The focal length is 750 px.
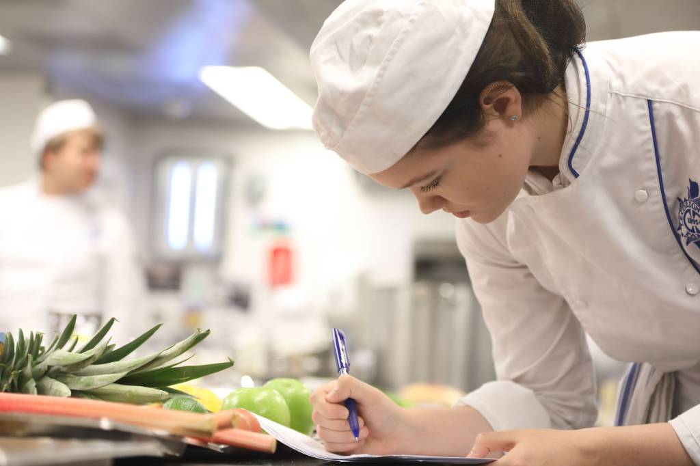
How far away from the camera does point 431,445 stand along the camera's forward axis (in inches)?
42.4

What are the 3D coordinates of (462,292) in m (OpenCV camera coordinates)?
(0.85, 0.45, 5.65)

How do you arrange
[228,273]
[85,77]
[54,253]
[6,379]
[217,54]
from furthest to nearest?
[228,273] > [85,77] > [217,54] > [54,253] > [6,379]

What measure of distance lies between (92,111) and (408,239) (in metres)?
2.86

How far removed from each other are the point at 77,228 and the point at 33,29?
1568mm

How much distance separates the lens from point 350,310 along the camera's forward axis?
6.46 meters

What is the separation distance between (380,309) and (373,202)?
1123 millimetres

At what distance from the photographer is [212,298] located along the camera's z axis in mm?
6688

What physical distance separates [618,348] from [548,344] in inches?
6.3

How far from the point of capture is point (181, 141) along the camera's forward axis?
6816mm

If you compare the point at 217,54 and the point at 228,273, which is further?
the point at 228,273

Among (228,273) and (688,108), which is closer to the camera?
(688,108)

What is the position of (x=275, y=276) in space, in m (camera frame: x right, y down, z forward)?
(-0.66, 0.39, 6.71)

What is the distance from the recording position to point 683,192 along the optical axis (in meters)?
1.02

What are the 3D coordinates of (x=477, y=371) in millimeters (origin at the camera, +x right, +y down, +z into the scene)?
(997, 1082, 5867)

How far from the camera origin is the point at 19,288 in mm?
3635

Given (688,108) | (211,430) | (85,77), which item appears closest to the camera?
(211,430)

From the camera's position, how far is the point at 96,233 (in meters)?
3.76

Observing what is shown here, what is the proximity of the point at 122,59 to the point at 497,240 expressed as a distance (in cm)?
424

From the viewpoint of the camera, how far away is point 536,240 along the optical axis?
3.77ft

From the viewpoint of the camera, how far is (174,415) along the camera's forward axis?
0.64m

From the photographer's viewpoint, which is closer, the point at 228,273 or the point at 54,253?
the point at 54,253

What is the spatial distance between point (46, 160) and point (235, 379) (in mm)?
2075
